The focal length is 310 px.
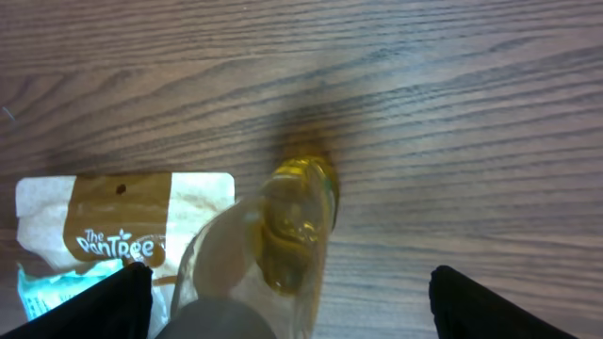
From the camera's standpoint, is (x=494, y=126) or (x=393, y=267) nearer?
(x=494, y=126)

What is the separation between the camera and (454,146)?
189 millimetres

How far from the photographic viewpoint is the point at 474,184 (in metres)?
0.191

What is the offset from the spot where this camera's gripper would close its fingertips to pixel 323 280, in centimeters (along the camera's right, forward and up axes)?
(1.8, 12.5, -4.6)

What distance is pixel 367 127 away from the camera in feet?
0.644

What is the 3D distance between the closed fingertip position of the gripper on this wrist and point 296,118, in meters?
0.128

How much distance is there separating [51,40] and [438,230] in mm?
306

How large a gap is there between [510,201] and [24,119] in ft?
1.171

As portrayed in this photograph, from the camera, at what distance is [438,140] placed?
0.190 m

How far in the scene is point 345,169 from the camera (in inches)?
8.01

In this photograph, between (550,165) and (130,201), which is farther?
(130,201)

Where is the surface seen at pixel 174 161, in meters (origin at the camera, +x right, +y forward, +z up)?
(-0.091, 0.223, 0.005)

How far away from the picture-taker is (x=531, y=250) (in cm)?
19.2

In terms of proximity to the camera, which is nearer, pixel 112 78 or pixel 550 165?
pixel 550 165

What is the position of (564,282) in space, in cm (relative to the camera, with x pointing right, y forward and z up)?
(16.8, 19.3, -7.3)

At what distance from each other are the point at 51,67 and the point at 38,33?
2.5 centimetres

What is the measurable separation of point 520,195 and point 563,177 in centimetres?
2.5

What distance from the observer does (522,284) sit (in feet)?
0.647

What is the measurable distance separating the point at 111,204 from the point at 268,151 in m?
0.113

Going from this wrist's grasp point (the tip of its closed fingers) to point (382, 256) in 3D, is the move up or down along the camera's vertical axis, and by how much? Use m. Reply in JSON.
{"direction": "down", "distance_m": 0.026}

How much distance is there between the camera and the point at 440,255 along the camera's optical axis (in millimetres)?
203

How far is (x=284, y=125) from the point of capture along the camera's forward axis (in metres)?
0.205

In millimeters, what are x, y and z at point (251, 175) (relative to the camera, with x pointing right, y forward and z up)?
(-34, 215, -5)

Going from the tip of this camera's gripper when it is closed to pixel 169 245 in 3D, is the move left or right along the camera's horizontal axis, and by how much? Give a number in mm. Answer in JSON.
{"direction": "left", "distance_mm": 88}

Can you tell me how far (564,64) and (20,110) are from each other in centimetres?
37.6
